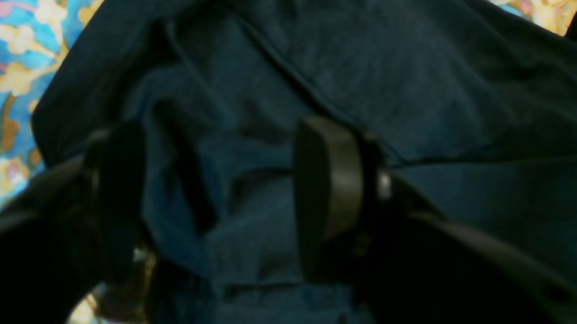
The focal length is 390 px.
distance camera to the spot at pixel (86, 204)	8 cm.
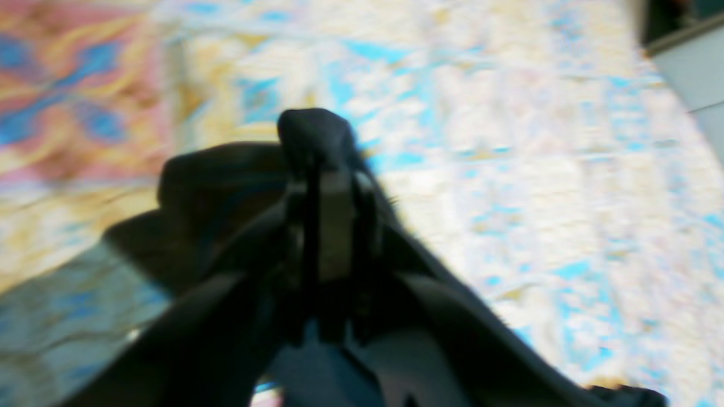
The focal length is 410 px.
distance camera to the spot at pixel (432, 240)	26 cm.
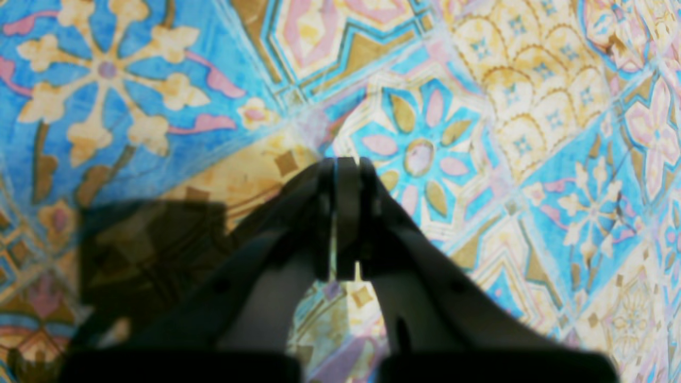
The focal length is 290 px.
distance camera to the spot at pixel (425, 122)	13 cm.
